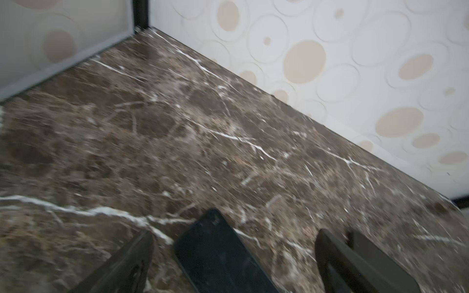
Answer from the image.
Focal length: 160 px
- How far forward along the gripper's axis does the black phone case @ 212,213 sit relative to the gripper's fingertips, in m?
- 0.101 meters.
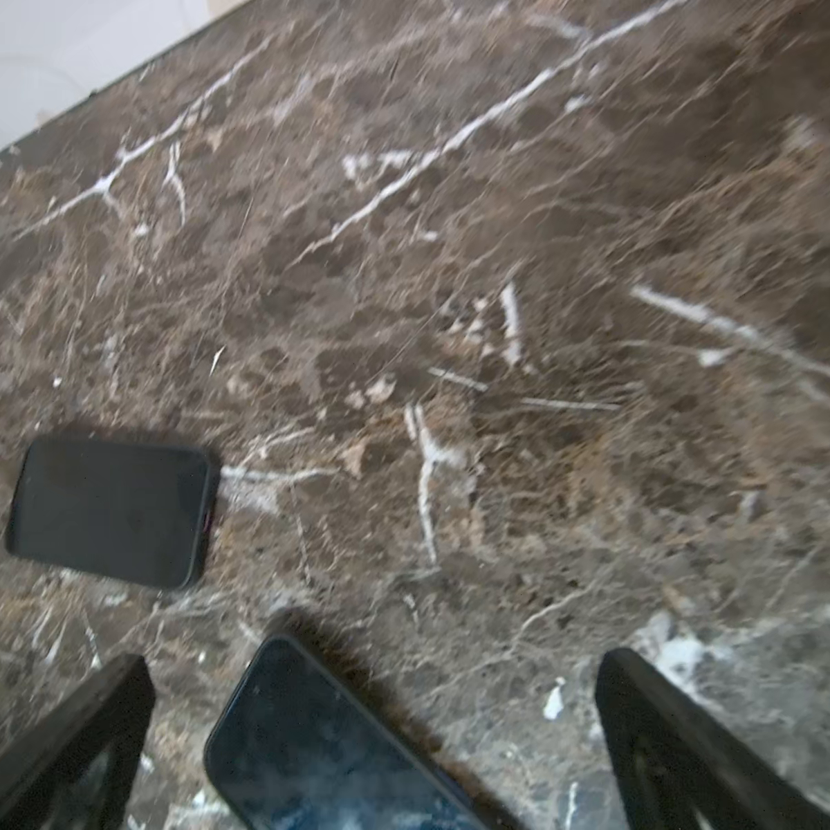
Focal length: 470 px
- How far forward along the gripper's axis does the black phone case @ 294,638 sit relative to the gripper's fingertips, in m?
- 0.088 meters.
